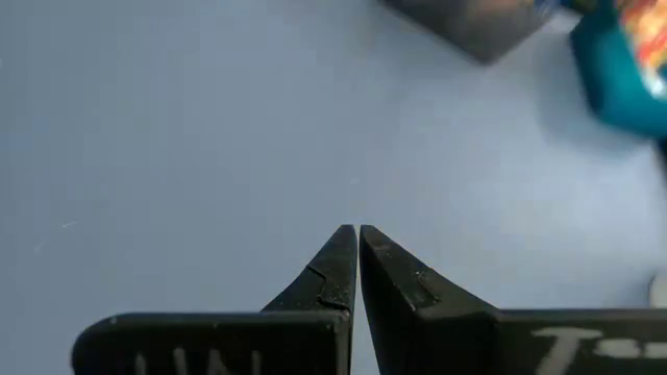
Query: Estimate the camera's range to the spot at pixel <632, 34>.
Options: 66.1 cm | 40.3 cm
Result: 40.3 cm
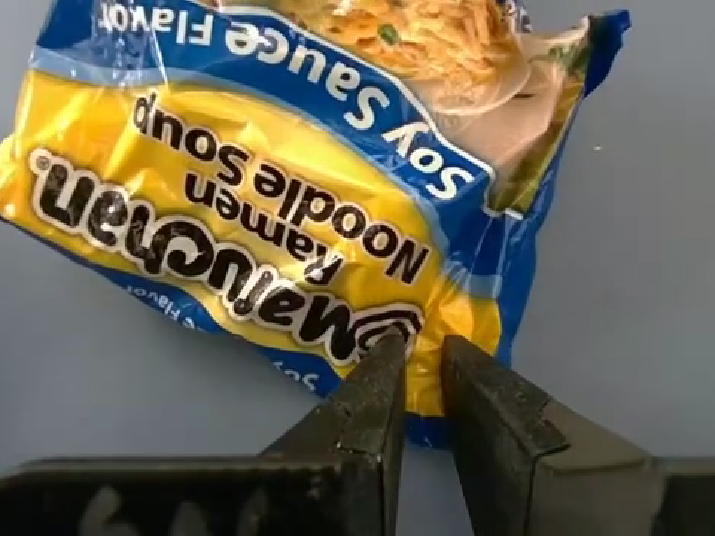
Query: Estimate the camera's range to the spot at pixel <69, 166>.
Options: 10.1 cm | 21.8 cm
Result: 10.1 cm
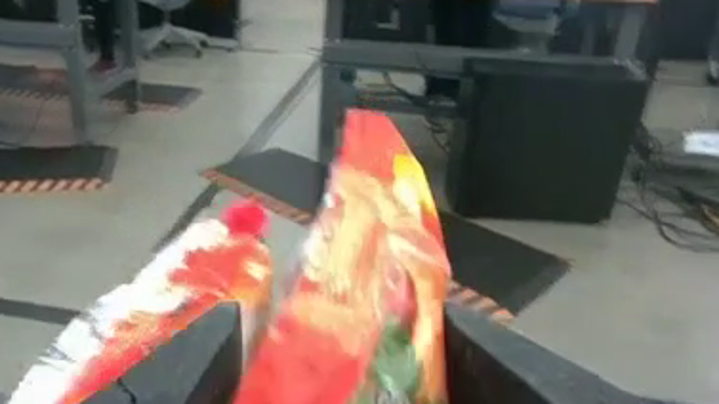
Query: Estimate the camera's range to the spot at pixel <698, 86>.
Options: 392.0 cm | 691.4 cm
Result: 392.0 cm
